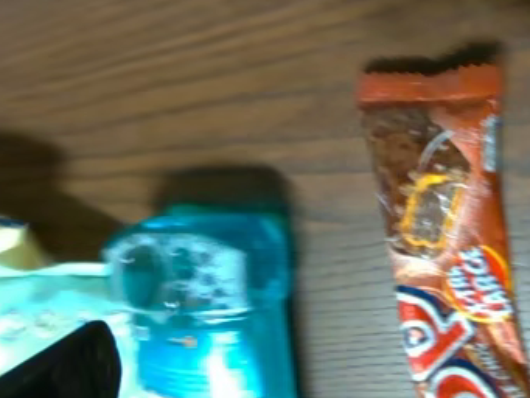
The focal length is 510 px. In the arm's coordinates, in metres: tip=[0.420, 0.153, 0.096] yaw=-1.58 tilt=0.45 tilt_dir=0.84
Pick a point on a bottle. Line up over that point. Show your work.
Bottle: pixel (199, 260)
Going straight down, the gripper lands at: (435, 231)
Error right in the picture ≈ -0.082 m
Error up in the picture ≈ -0.012 m
Picture right, in the arm's axes = (cos(yaw), sin(yaw)) = (cos(-1.58), sin(-1.58)) = (-0.009, -1.000)
Picture up, in the arm's axes = (-sin(yaw), cos(yaw)) = (1.000, -0.009)
Move = error right × picture right + error up × picture up = -0.082 × (-0.009, -1.000) + (-0.012) × (1.000, -0.009) = (-0.011, 0.082) m
Goal = tip + move = (0.420, 0.153) + (-0.011, 0.082) = (0.409, 0.235) m
Length of the move = √((-0.011)² + 0.082²) = 0.083 m
Lined up already (within 0.02 m)? 0.083 ≥ 0.02, so no
